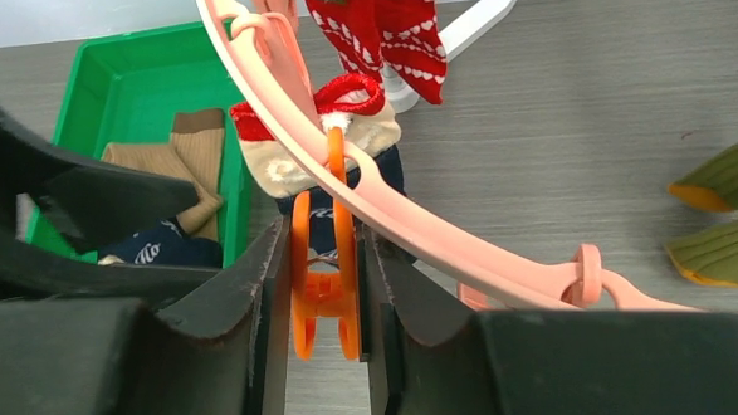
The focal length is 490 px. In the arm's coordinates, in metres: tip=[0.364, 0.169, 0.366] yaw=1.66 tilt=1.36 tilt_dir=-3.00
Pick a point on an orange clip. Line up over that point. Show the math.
Orange clip: pixel (326, 297)
Where the gripper would land: (421, 368)
Gap right in the image ≈ 0.001 m
Gap up in the image ≈ -0.020 m, after correcting for the viewing angle (in raw pixels, the point is above the landing spot)
Image right, in the arm's axes = (cos(yaw), sin(yaw)) = (cos(1.66), sin(1.66)) = (-0.089, 0.996)
Image up, in the arm's axes = (-sin(yaw), cos(yaw)) = (-0.996, -0.089)
Move = gap right × image right + gap up × image up = 0.001 × (-0.089, 0.996) + (-0.020) × (-0.996, -0.089) = (0.020, 0.003) m
Goal = tip + move = (0.364, 0.169) + (0.020, 0.003) = (0.384, 0.172) m
Length of the move = √(0.020² + 0.003²) = 0.02022 m
Lined up before the move (within 0.02 m)? 0.02022 ≥ 0.02, so no
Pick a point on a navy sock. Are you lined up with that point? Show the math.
Navy sock: pixel (162, 248)
Where the gripper would land: (421, 368)
Gap right in the image ≈ -0.243 m
Gap up in the image ≈ 0.109 m
Image right, in the arm's axes = (cos(yaw), sin(yaw)) = (cos(1.66), sin(1.66)) = (-0.089, 0.996)
Image up, in the arm's axes = (-sin(yaw), cos(yaw)) = (-0.996, -0.089)
Move = gap right × image right + gap up × image up = -0.243 × (-0.089, 0.996) + 0.109 × (-0.996, -0.089) = (-0.087, -0.252) m
Goal = tip + move = (0.364, 0.169) + (-0.087, -0.252) = (0.277, -0.083) m
Length of the move = √((-0.087)² + (-0.252)²) = 0.267 m
Lined up (within 0.02 m)? 0.267 ≥ 0.02, so no
